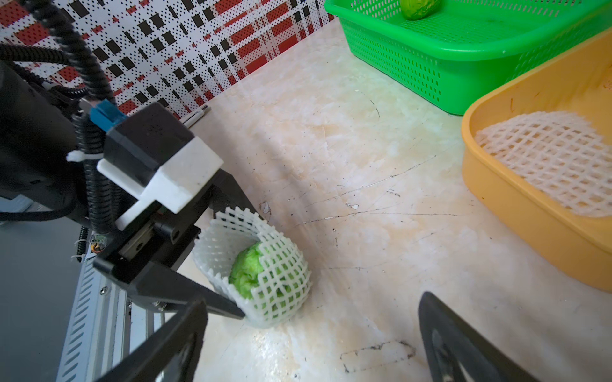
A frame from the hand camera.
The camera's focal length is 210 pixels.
Does the green basket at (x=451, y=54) lie closer than 6 inches to the tips of the claw? No
